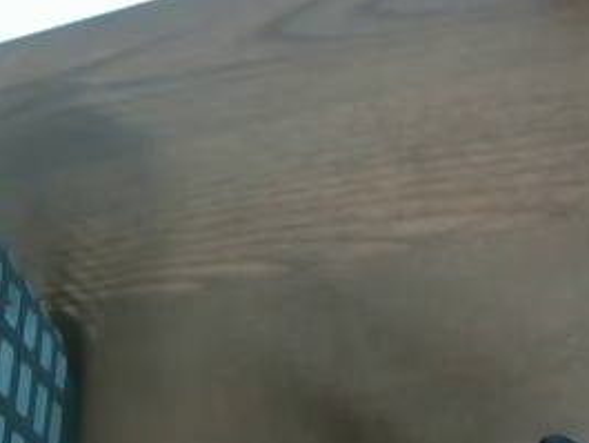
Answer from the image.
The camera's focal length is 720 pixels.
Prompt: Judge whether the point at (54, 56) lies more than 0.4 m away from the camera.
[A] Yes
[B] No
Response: A

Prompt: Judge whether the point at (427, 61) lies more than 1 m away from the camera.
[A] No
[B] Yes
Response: A

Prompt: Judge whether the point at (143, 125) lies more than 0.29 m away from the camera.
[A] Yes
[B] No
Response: A

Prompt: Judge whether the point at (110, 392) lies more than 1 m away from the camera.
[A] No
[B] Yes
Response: A

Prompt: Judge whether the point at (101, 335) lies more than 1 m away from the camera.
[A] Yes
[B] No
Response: B

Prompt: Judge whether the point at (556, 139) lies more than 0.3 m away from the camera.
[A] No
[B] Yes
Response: B

